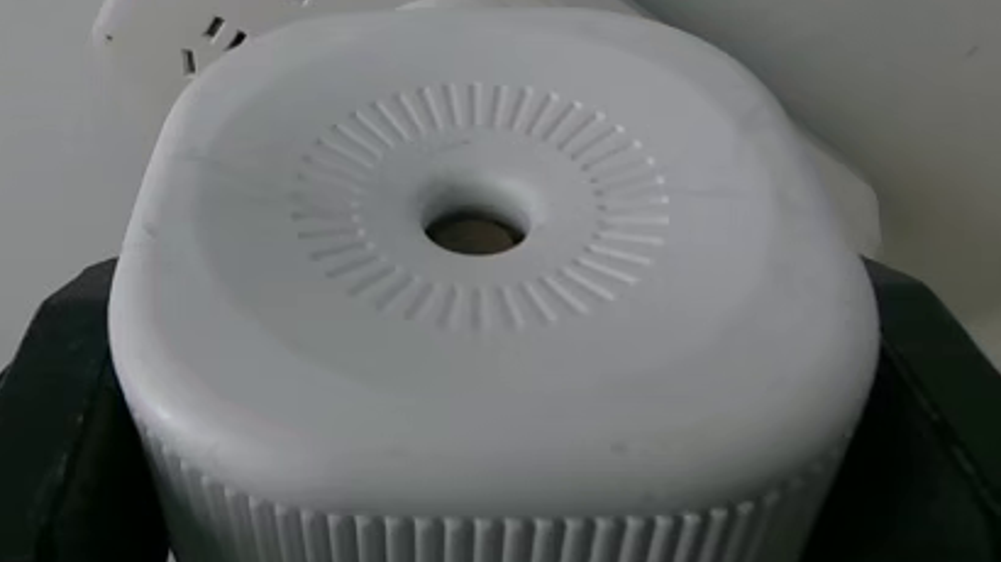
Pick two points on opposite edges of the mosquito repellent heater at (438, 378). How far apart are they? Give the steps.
Real size ≈ 5.0 cm
Endpoints: (120, 378), (870, 378)
Apparent size = 870 − 120 = 750 px
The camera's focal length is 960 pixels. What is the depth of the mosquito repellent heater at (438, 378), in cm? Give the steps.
Depth = focal length × real size / apparent size = 960 × 5.0 / 750 = 6.4 cm
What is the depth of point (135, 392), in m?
0.063
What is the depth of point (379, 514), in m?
0.060
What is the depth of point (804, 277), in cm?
6.7
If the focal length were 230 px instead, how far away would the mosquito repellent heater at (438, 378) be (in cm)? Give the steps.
Depth = focal length × real size / apparent size = 230 × 5.0 / 750 = 1.5 cm
